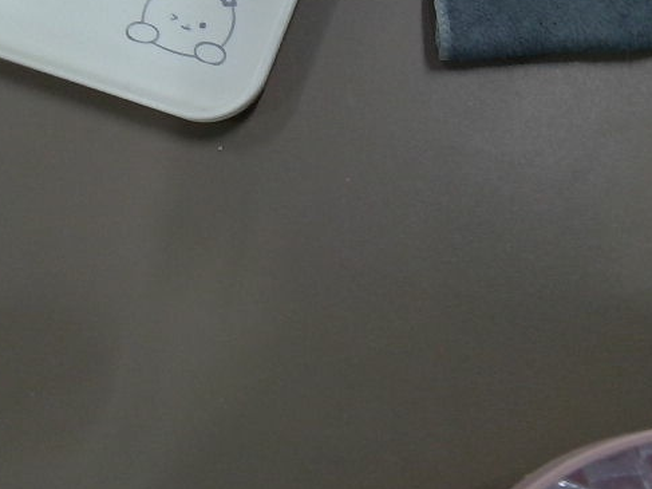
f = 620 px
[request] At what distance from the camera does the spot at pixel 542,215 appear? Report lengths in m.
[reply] about 0.315 meters
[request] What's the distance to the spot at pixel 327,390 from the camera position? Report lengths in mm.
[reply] about 310 millimeters
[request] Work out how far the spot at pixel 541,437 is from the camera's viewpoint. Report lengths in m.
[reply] about 0.299 meters
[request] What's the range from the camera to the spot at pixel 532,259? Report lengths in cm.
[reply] about 31.2 centimeters
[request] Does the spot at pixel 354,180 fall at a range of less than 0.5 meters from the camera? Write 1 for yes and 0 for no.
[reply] 1
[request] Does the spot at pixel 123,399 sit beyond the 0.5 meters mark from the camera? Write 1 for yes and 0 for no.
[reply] 0
